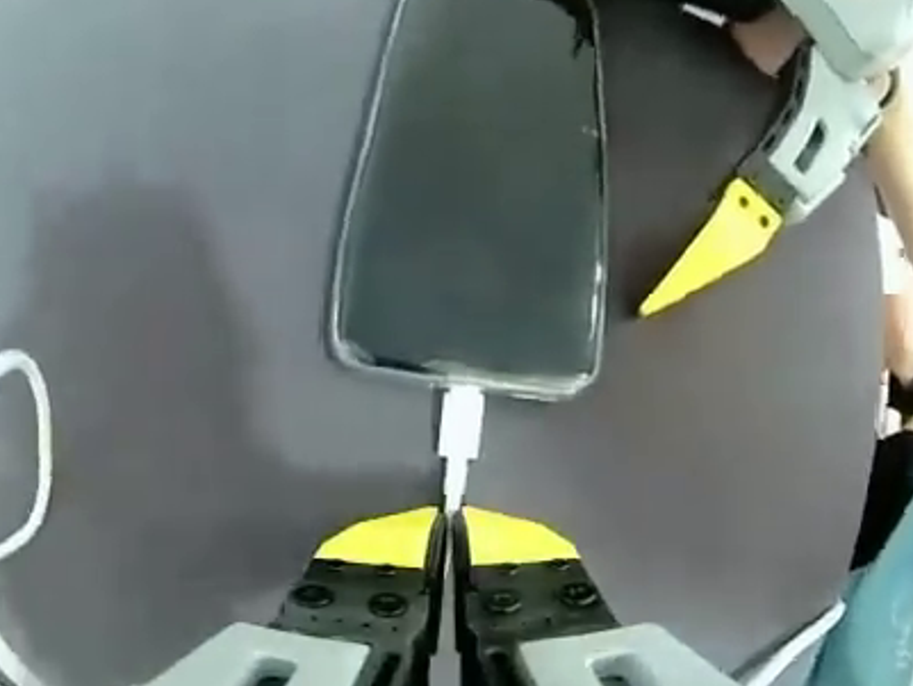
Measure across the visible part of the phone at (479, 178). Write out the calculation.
Actual size ≈ 7.9 cm
Edges: (358, 157), (605, 200)
Apparent size = sqrt((605 - 358)^2 + (200 - 157)^2) = 251 px
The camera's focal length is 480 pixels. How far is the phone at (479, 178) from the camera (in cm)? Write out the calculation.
Distance = focal length * actual size / apparent size = 480 * 7.9 / 251 = 15.1 cm
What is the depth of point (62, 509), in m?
0.105
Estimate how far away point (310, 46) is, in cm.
15.6
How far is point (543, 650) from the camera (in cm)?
5.1
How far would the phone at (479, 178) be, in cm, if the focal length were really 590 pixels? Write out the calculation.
Distance = focal length * actual size / apparent size = 590 * 7.9 / 251 = 18.6 cm
